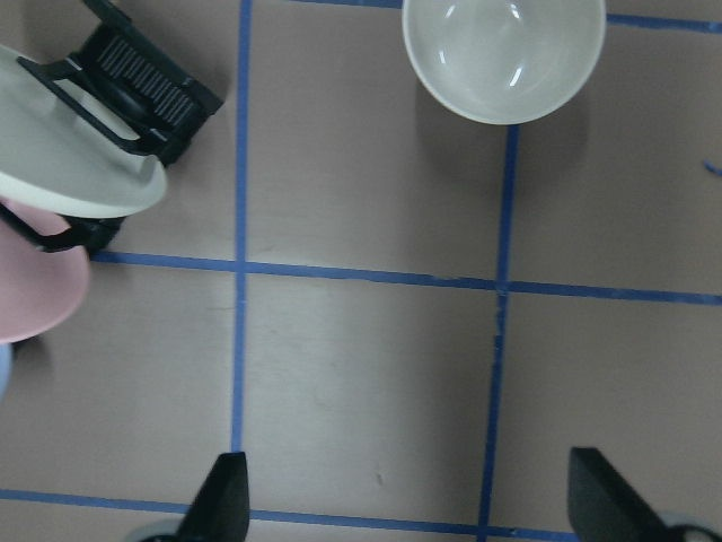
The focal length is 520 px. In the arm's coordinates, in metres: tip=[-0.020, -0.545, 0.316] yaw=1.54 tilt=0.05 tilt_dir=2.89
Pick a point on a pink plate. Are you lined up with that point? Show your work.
Pink plate: at (43, 287)
Where the gripper would land: (377, 311)
Gap right in the picture: about -0.267 m
Gap up in the picture: about 0.035 m
Picture right, in the arm's axes = (cos(yaw), sin(yaw)) = (cos(1.54), sin(1.54)) = (0.031, 1.000)
Picture up, in the arm's axes = (-sin(yaw), cos(yaw)) = (-1.000, 0.031)
Move = gap right * picture right + gap up * picture up = -0.267 * (0.031, 1.000) + 0.035 * (-1.000, 0.031) = (-0.043, -0.266) m
Target = tip + move = (-0.020, -0.545) + (-0.043, -0.266) = (-0.063, -0.811) m
Distance to move = sqrt((-0.043)^2 + (-0.266)^2) = 0.269 m
Lined up (within 0.02 m)? 0.269 >= 0.02, so no
